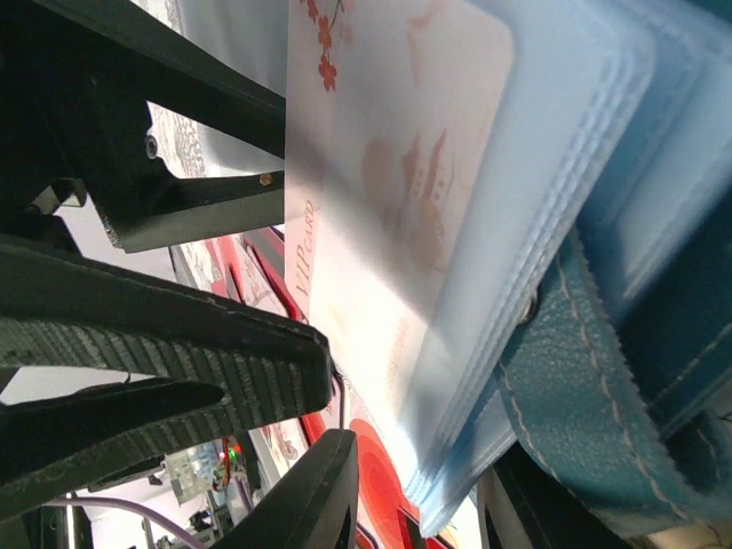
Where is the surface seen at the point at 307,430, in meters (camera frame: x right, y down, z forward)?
(-0.028, 0.075, 0.240)

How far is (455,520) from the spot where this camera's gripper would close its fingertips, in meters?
0.042

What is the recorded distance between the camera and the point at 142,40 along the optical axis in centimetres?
10.2

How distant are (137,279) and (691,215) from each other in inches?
2.53

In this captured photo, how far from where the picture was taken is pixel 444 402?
0.075 metres

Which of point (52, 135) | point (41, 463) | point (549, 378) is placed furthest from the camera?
point (52, 135)

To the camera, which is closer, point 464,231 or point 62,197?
point 464,231

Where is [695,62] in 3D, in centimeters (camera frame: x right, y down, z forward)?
(2.8, -1.8, 3.9)

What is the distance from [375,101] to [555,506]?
0.061 metres

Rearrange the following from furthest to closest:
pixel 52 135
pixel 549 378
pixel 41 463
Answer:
pixel 52 135 > pixel 41 463 > pixel 549 378

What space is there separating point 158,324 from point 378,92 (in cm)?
4.4

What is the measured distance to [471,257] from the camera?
6.2cm

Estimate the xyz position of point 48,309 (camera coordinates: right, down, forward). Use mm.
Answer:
(-36, 4, 60)

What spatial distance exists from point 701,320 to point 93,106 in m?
0.123

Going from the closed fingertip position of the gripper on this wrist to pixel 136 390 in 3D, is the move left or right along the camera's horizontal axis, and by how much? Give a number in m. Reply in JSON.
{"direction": "left", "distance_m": 0.049}

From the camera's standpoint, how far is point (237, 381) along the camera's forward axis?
0.228 ft

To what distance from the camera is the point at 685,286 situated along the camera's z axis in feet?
0.153

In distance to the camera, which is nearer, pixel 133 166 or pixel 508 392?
pixel 508 392

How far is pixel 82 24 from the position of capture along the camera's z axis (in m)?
0.101

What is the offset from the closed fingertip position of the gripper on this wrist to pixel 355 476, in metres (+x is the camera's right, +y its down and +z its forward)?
(-0.014, 0.004, 0.001)

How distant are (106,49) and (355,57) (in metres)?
0.058

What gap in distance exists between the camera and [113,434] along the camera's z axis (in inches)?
3.13

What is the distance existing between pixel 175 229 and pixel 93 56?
0.150 feet

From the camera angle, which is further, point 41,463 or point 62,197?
point 62,197

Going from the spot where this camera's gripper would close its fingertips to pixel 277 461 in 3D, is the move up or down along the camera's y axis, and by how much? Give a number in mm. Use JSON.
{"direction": "down", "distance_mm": 96}

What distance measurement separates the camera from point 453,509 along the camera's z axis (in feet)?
0.281

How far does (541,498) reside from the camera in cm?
6.2
